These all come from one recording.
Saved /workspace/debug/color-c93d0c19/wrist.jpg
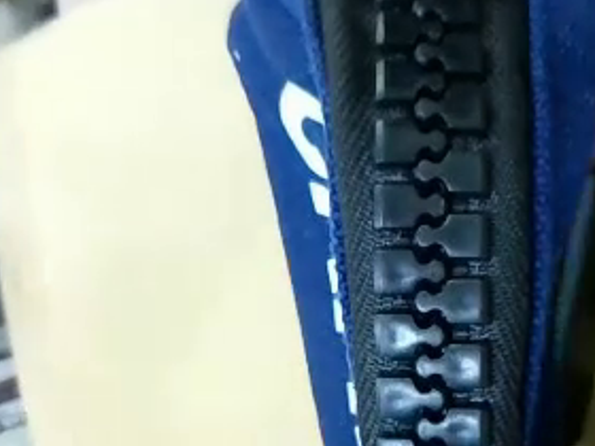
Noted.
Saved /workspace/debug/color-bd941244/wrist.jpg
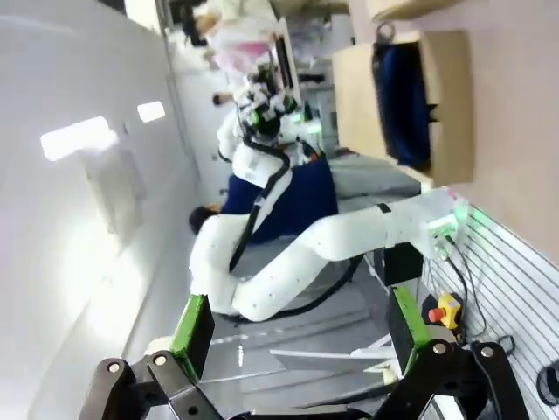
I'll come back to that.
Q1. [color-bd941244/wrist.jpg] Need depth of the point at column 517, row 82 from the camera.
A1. 29.9 cm

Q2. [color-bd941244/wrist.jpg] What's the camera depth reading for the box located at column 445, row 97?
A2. 39.3 cm

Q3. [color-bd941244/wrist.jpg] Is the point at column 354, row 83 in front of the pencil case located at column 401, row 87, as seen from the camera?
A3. no

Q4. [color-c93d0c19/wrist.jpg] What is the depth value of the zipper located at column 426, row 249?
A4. 8.6 cm

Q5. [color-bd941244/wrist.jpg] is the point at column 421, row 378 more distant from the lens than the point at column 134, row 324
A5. no

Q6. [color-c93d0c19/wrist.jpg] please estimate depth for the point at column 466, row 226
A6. 8.5 cm

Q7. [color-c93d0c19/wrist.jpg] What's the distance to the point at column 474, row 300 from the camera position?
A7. 8.5 cm

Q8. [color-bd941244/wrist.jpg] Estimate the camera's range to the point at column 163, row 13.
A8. 509.9 cm

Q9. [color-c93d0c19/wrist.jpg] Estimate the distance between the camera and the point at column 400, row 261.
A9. 8.7 cm

